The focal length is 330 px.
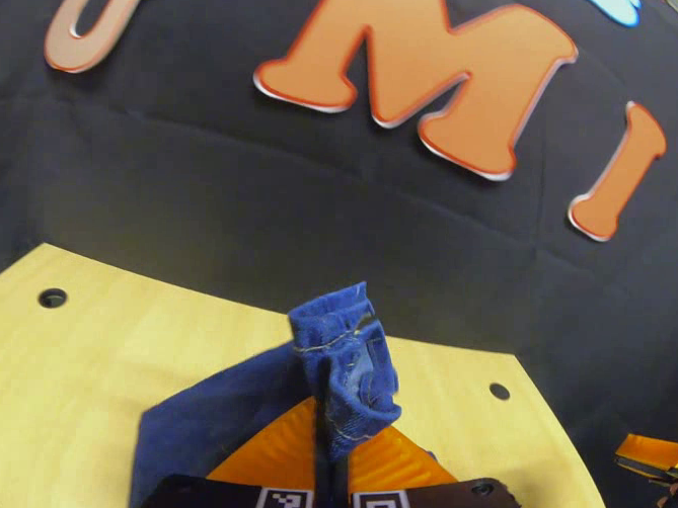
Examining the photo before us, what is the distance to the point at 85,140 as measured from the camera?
331 millimetres

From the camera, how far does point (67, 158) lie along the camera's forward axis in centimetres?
34.1

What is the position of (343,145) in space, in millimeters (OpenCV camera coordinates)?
(5, -149, 369)

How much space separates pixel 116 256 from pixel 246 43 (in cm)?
43.3

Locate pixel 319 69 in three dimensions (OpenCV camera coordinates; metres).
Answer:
(-0.020, -0.232, 0.304)

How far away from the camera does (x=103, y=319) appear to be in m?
0.40

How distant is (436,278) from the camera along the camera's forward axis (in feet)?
1.71

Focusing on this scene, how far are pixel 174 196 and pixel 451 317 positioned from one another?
538 millimetres

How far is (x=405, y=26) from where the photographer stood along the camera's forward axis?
266mm

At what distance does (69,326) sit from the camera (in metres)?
0.35

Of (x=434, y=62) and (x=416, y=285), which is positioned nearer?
(x=434, y=62)

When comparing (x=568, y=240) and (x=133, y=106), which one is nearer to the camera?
(x=133, y=106)

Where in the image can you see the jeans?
(344, 369)

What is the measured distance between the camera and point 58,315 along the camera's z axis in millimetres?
354

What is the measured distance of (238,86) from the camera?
1.033 ft

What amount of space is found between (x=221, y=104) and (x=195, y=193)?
14.3 centimetres

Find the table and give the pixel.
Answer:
(21, 379)

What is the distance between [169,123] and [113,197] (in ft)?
0.54
